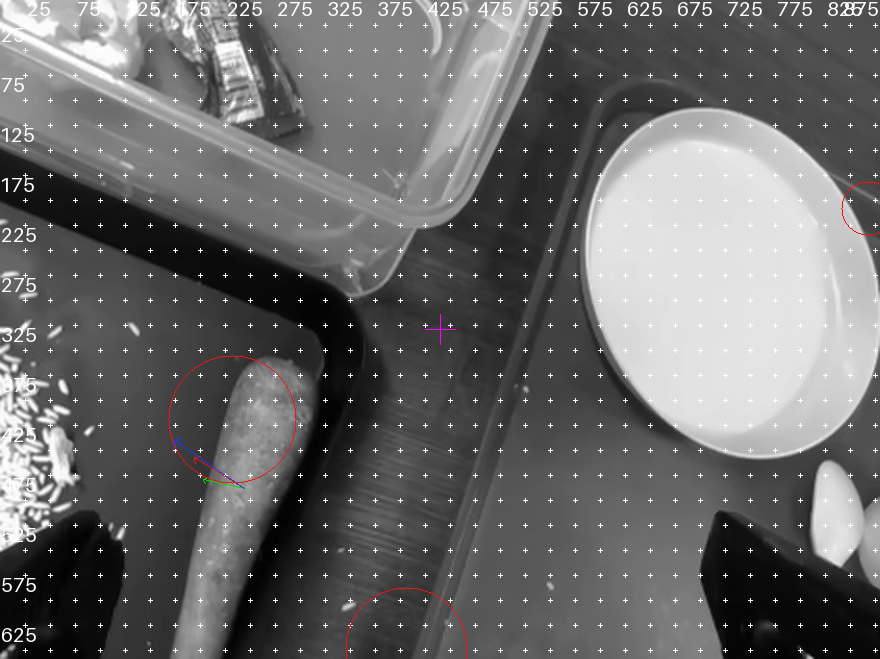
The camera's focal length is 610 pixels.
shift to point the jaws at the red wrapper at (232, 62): 0.078 m to the left, 0.058 m up
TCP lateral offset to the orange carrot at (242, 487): 0.062 m to the left
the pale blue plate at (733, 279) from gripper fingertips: 0.311 m
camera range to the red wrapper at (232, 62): 0.268 m
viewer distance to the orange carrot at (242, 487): 0.226 m
